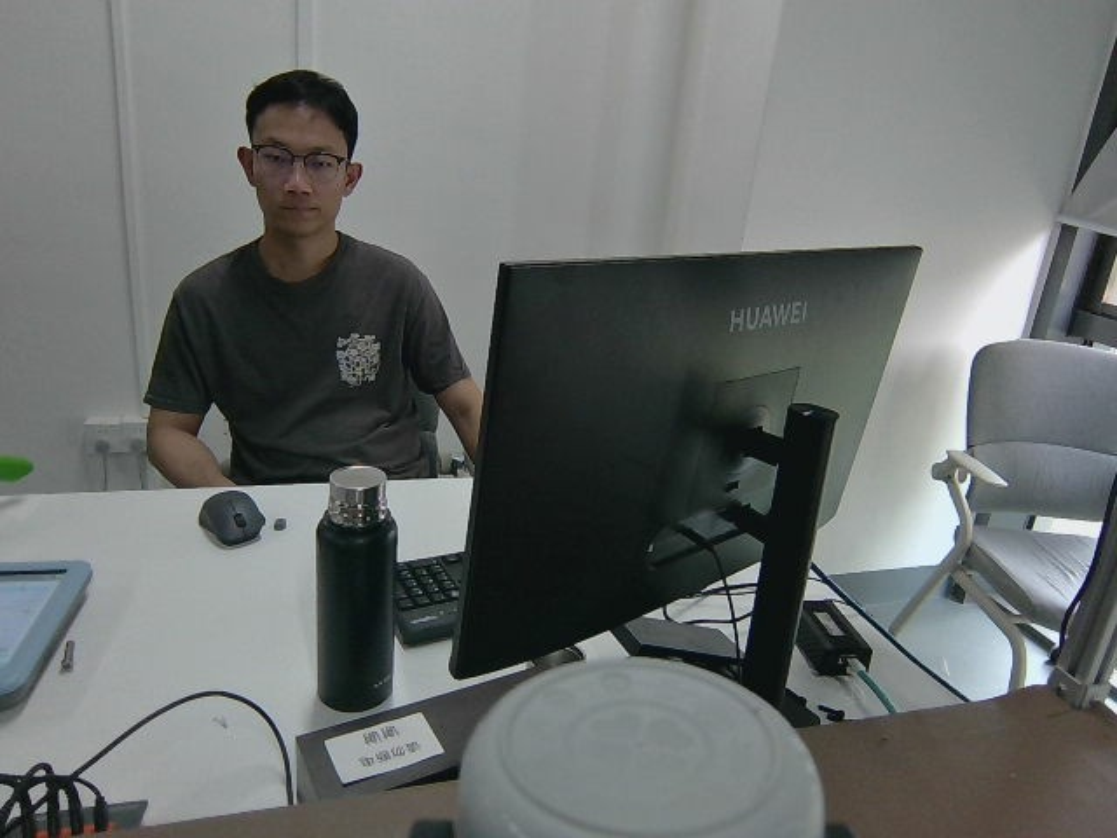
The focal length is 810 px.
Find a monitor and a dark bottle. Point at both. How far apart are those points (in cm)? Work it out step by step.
Monitor: pixel (634, 367), depth ≈ 57.3 cm
Dark bottle: pixel (358, 528), depth ≈ 69.5 cm
Difference in the image plane ≈ 26.1 cm
Depth difference = 69.5 − 57.3 = 12.2 cm
Straight-line distance = √(difference in the image plane² + depth difference²) = √(26.1² + 12.2²) = 28.8 cm
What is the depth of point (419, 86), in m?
2.16
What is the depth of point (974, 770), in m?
0.60
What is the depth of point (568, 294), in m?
0.51
